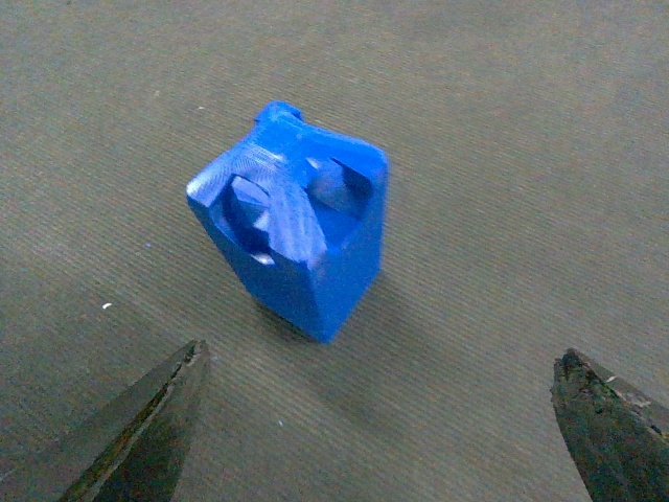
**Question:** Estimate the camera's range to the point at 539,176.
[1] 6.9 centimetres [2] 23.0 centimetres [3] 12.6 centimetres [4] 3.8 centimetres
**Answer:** [2]

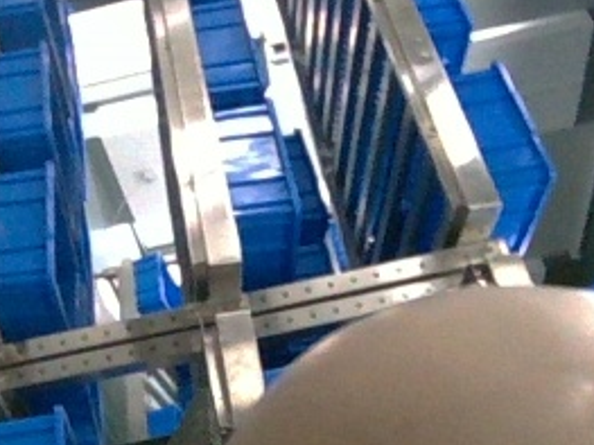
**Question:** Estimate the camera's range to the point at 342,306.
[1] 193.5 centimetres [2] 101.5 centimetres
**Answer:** [1]

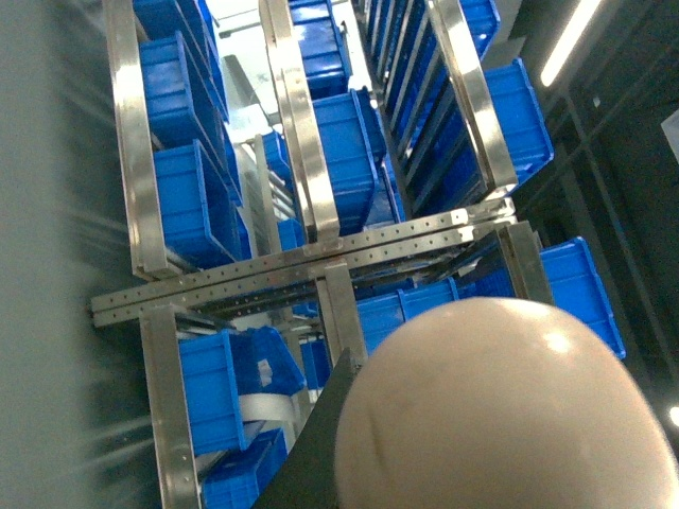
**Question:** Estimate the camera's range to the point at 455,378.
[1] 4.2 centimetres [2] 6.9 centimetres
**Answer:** [2]

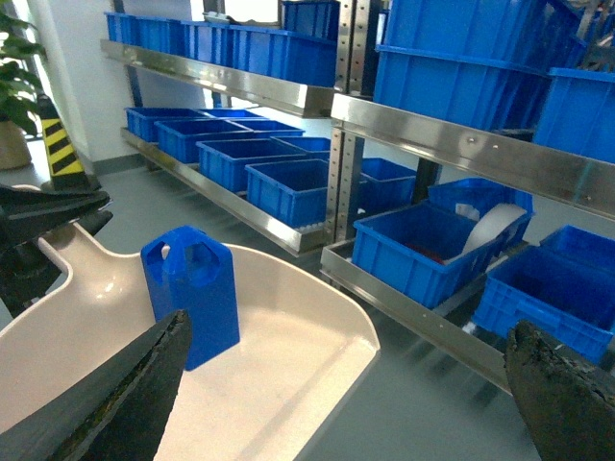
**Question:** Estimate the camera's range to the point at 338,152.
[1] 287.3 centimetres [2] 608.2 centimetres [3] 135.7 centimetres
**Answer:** [3]

